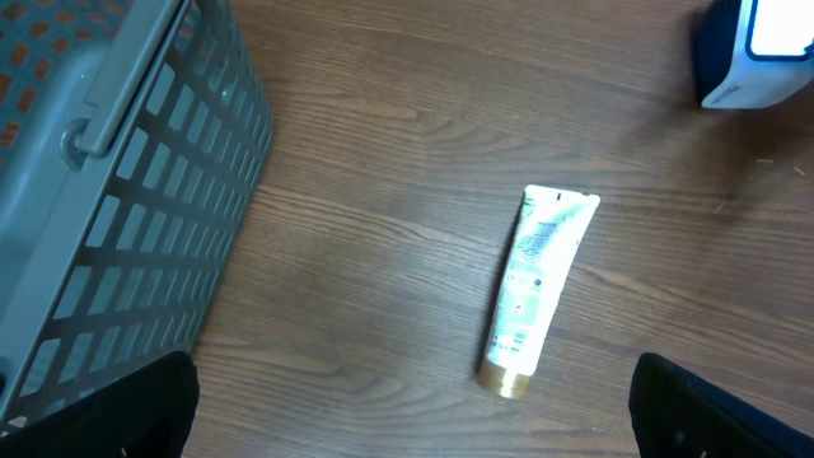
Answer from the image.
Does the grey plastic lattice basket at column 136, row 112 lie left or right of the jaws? left
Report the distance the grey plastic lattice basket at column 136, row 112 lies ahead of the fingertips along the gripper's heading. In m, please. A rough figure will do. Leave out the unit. 0.12
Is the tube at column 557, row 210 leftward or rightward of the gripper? right
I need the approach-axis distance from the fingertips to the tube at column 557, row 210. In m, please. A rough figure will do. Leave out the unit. 0.32
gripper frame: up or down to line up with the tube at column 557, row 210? down
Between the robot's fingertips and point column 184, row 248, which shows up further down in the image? the robot's fingertips
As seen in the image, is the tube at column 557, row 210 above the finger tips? yes
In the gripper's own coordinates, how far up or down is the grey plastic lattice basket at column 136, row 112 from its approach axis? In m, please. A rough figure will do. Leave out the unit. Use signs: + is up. 0.04
